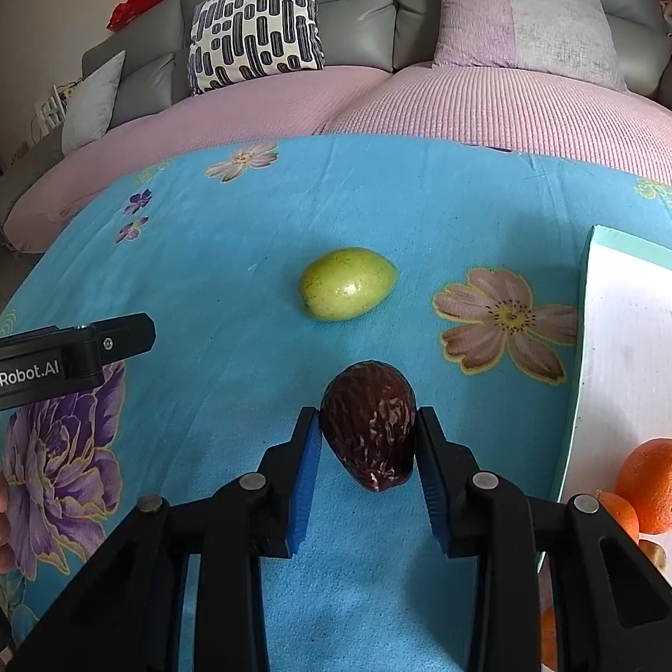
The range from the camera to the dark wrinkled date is 0.103 metres.
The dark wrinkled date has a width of 0.031 metres.
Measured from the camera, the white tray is 0.131 metres away.
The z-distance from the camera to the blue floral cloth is 0.208 metres.
